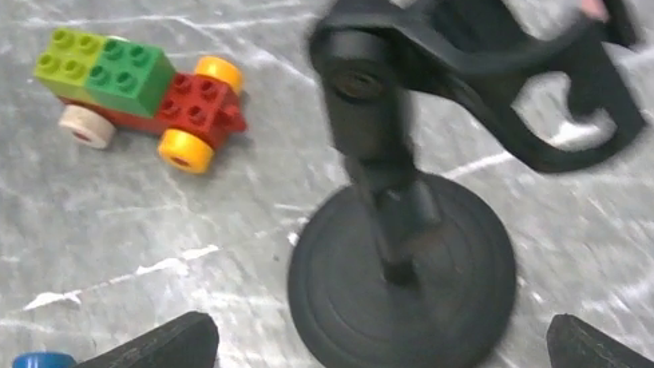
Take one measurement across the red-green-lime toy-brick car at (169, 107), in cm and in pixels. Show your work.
Actual size ≈ 11.3 cm
Edges: (37, 81), (245, 123)
Size in pixels = √((245 - 37)² + (123 - 81)²) = 212 px
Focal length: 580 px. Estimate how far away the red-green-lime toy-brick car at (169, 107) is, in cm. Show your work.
Distance from the camera = focal length × actual size / size in pixels = 580 × 11.3 / 212 = 30.9 cm
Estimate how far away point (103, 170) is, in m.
0.336
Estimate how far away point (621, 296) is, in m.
0.287
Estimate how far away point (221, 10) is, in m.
0.367
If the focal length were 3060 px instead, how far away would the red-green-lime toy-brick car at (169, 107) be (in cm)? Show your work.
Distance from the camera = focal length × actual size / size in pixels = 3060 × 11.3 / 212 = 163.1 cm
